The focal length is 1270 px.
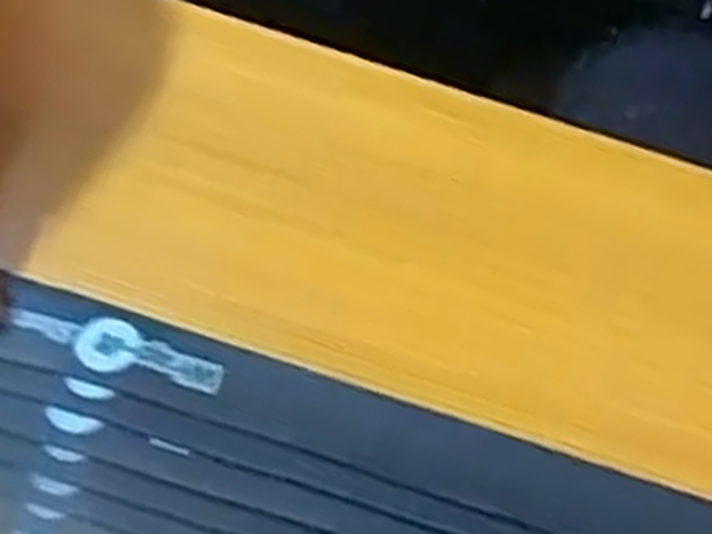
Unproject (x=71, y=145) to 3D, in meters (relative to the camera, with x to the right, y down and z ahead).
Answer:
(-0.063, -0.027, 0.283)

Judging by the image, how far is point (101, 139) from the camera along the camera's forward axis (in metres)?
0.285

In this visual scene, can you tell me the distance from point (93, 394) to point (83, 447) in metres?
0.011

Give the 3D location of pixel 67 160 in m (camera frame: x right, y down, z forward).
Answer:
(-0.063, -0.024, 0.282)

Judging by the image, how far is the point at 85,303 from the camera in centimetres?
26.7

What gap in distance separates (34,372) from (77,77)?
2.69 inches

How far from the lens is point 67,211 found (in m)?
0.277

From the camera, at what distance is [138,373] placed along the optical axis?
10.20 inches

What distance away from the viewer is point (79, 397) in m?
0.257

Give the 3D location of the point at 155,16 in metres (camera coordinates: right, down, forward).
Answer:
(-0.046, -0.057, 0.291)

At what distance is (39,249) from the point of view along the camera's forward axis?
0.898 feet

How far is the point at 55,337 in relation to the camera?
263mm

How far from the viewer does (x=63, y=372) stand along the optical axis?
260 mm

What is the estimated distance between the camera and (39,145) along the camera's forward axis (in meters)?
0.280

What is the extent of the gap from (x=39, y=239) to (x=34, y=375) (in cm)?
3.1

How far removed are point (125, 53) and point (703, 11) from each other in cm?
16.9
